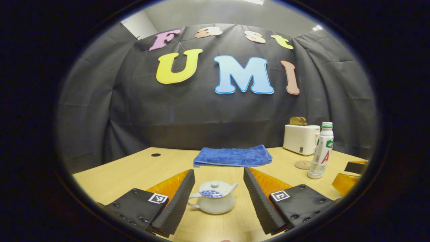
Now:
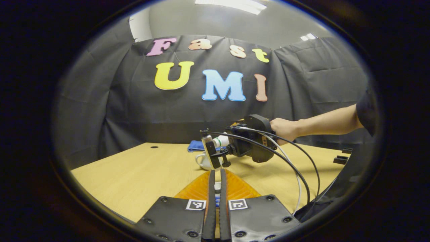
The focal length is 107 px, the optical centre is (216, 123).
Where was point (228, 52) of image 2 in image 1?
[244, 37]
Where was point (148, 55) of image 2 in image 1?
[150, 50]
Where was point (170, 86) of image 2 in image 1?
[174, 78]
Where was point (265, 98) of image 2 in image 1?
[297, 91]
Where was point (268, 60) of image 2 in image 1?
[292, 47]
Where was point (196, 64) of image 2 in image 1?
[205, 51]
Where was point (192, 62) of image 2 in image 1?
[201, 49]
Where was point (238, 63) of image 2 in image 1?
[257, 48]
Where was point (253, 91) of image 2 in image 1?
[282, 81]
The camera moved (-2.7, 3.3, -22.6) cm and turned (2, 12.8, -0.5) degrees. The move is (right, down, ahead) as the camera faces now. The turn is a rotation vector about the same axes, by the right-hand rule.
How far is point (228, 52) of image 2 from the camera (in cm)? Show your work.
Same point in image 1: (244, 37)
Lens distortion: too large to triangulate
Depth ≈ 89.8 cm
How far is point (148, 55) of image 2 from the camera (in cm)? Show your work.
Same point in image 1: (150, 50)
Lens distortion: too large to triangulate
Depth ≈ 73.7 cm
